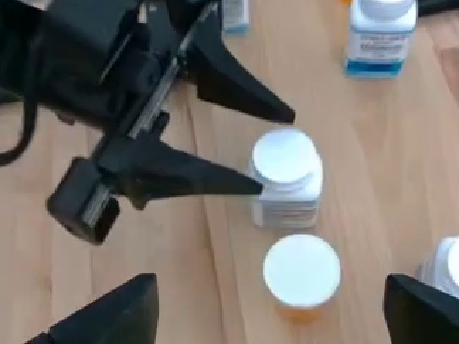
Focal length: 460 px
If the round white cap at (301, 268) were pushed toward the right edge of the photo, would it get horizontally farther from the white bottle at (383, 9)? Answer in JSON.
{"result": "no"}

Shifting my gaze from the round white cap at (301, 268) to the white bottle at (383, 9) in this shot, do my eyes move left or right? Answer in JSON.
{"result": "right"}

